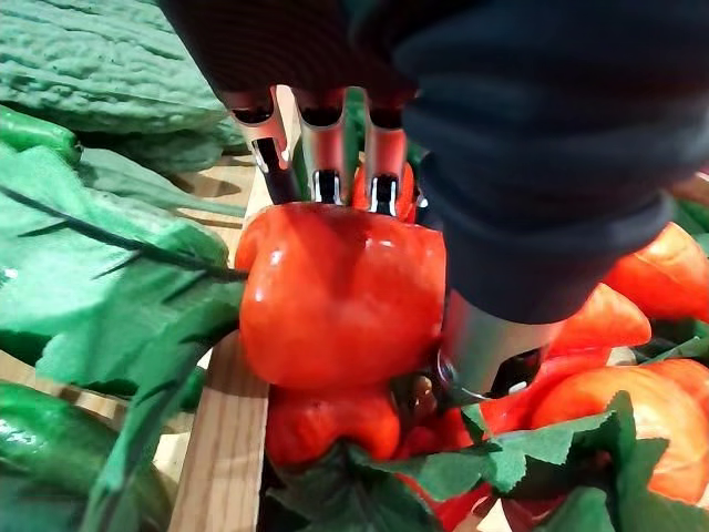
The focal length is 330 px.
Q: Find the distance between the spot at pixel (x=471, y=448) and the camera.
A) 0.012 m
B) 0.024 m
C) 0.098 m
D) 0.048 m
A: C) 0.098 m
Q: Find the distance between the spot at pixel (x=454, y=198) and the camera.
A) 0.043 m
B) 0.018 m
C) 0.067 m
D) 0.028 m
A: C) 0.067 m
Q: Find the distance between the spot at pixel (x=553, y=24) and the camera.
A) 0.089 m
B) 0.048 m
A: B) 0.048 m
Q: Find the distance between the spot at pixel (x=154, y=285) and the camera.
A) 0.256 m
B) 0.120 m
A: B) 0.120 m
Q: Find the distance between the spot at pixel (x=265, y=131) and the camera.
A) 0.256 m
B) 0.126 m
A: B) 0.126 m
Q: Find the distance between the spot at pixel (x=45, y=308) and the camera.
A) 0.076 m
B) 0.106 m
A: B) 0.106 m
